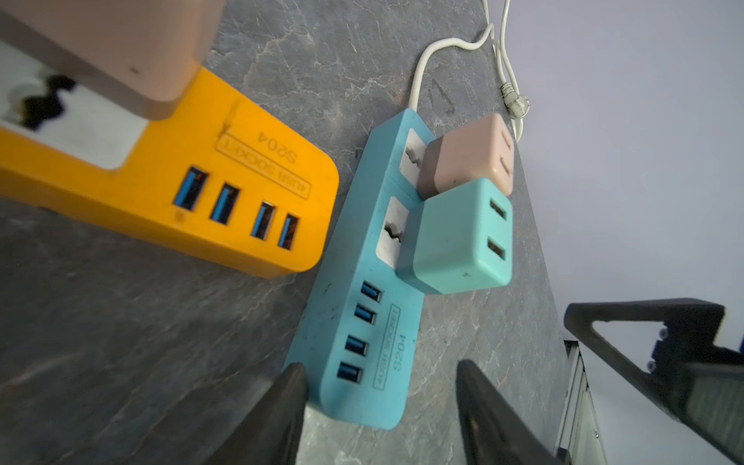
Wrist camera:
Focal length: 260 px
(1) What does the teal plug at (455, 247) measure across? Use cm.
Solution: 4.8 cm
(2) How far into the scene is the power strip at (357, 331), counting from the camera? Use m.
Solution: 0.108 m
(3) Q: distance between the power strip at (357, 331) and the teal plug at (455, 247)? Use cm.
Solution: 5.1 cm
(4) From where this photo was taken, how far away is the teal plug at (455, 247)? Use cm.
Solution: 10.3 cm
